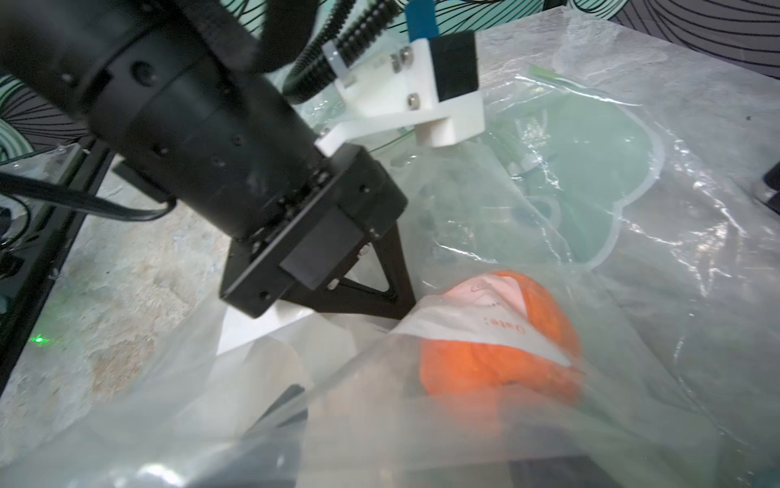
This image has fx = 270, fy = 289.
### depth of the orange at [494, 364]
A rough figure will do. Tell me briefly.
The orange at [494, 364] sits about 0.12 m away.

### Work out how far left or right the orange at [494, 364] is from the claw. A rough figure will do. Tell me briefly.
From here, 0.04 m right.

